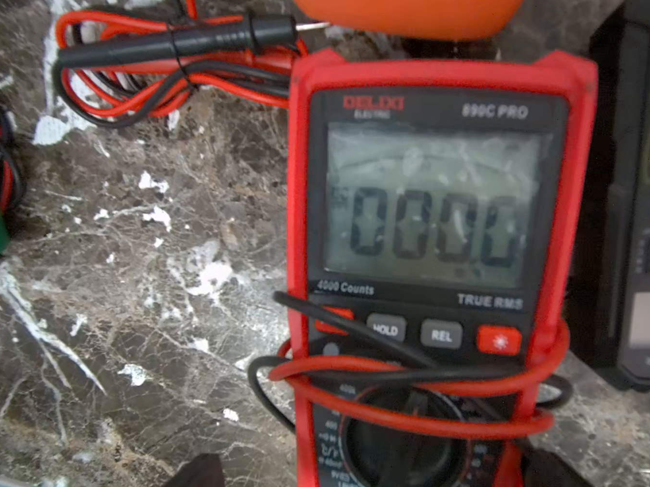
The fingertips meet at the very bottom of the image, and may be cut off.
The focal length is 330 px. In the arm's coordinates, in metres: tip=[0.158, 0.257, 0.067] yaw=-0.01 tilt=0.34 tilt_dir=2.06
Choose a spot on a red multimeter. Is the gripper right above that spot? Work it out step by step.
Red multimeter: pixel (436, 207)
Where the gripper would land: (375, 471)
Gap right in the picture ≈ 0.015 m
Gap up in the picture ≈ 0.070 m
Picture right, in the arm's axes = (cos(yaw), sin(yaw)) = (cos(-0.01), sin(-0.01)) = (1.000, -0.010)
Picture up, in the arm's axes = (-sin(yaw), cos(yaw)) = (0.010, 1.000)
Move = gap right · picture right + gap up · picture up = 0.015 · (1.000, -0.010) + 0.070 · (0.010, 1.000) = (0.016, 0.070) m
Goal = tip + move = (0.158, 0.257) + (0.016, 0.070) = (0.174, 0.327) m
Length of the move = √(0.016² + 0.070²) = 0.072 m
Lined up (within 0.02 m)? 0.072 ≥ 0.02, so no
